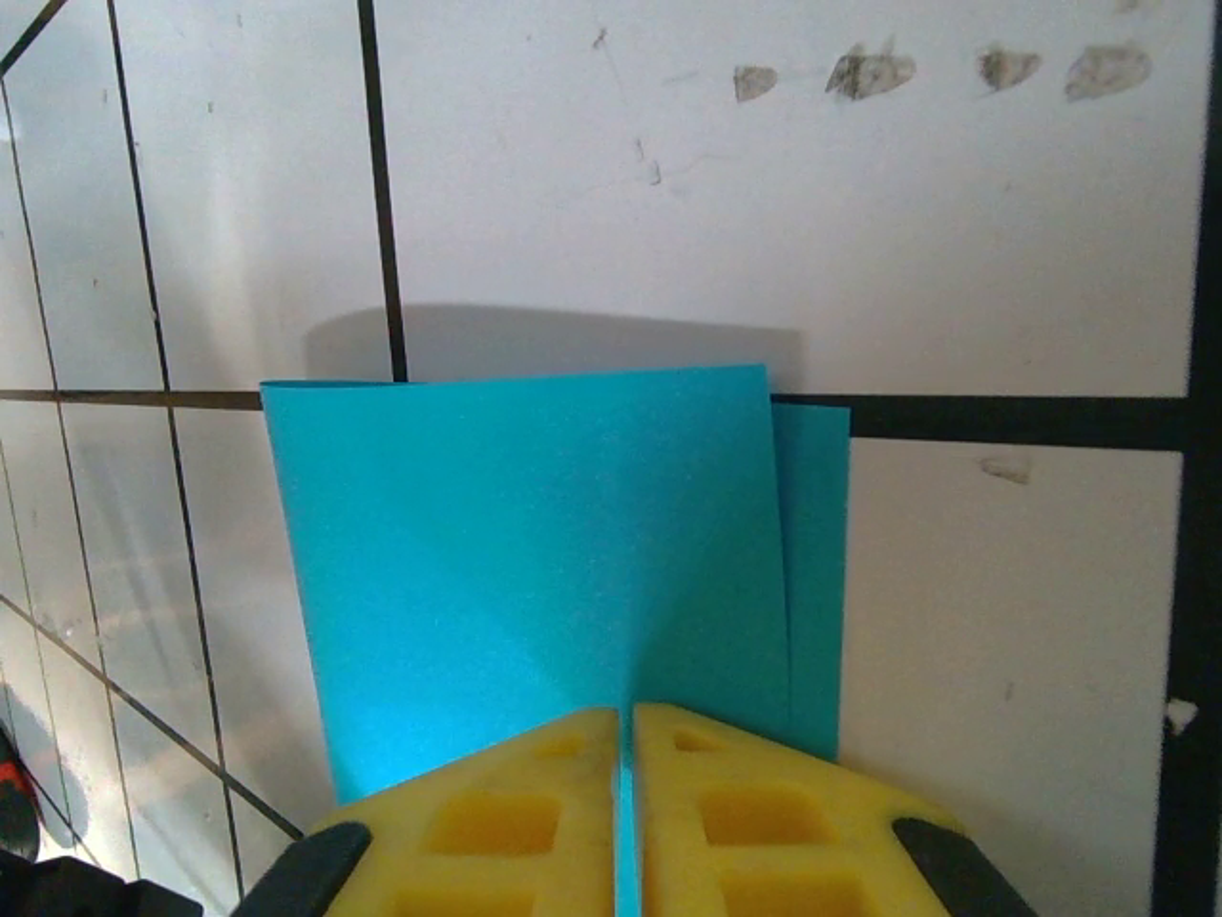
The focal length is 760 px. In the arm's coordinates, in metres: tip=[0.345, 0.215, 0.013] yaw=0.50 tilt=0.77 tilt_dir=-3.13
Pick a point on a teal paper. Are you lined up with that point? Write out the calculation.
Teal paper: pixel (524, 553)
Spot straight below the gripper: (640, 737)
Gap right in the image: about -0.013 m
Gap up in the image: about 0.023 m
Image right, in the arm's axes = (cos(yaw), sin(yaw)) = (cos(0.50), sin(0.50)) = (0.878, 0.479)
Image up, in the arm's axes = (-sin(yaw), cos(yaw)) = (-0.479, 0.878)
Move = gap right * image right + gap up * image up = -0.013 * (0.878, 0.479) + 0.023 * (-0.479, 0.878) = (-0.022, 0.014) m
Goal = tip + move = (0.345, 0.215) + (-0.022, 0.014) = (0.323, 0.229) m
Distance to move = sqrt((-0.022)^2 + 0.014^2) = 0.026 m
Lined up (within 0.02 m)? 0.026 >= 0.02, so no
